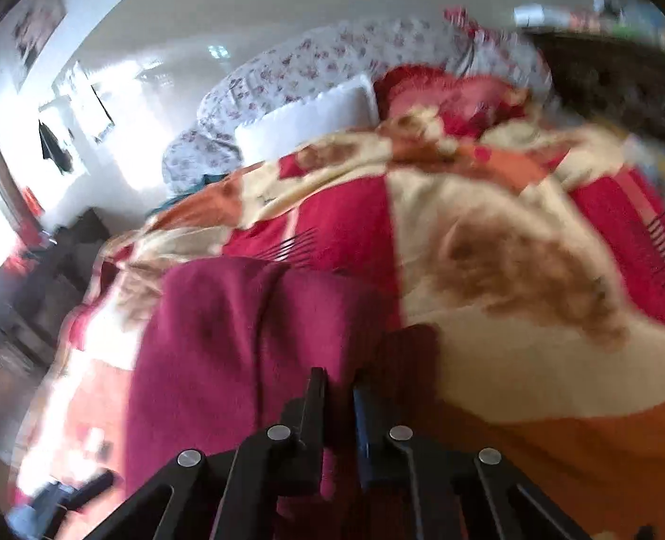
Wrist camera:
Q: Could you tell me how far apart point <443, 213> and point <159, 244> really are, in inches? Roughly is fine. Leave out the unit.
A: 18
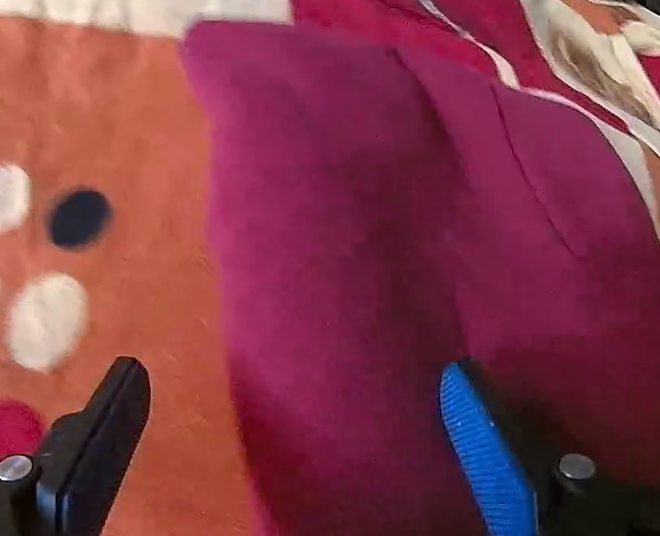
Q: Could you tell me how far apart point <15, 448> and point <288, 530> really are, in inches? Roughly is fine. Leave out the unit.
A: 4
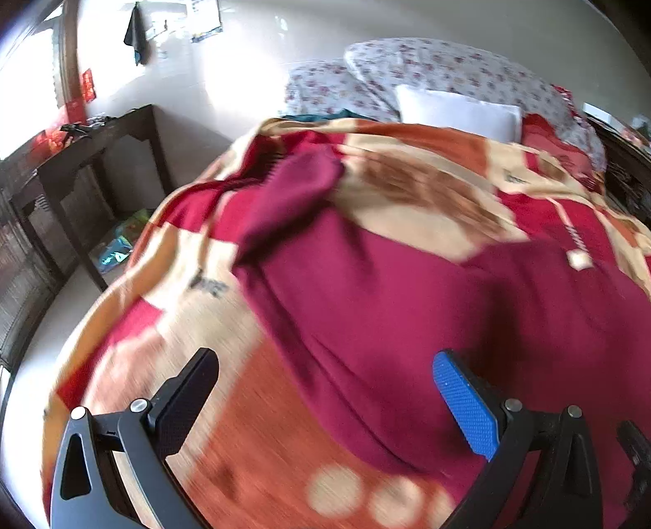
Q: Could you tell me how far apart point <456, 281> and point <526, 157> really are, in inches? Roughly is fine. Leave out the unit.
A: 16
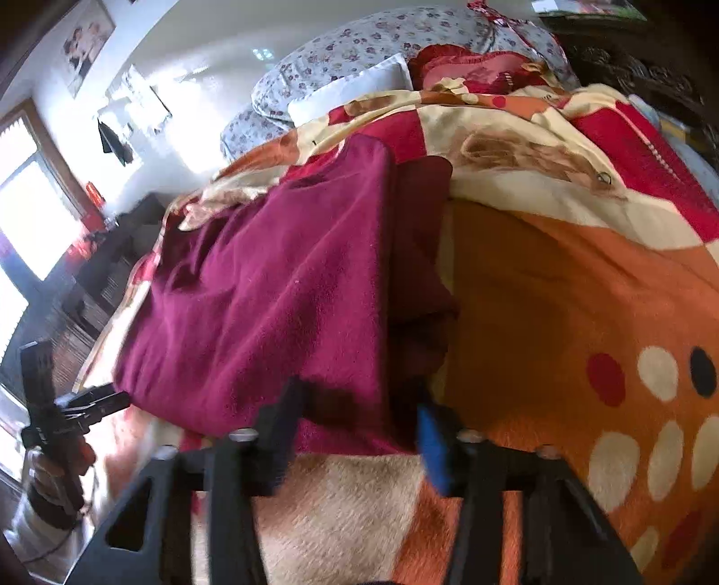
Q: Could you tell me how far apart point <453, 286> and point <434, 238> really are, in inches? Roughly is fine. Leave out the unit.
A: 1
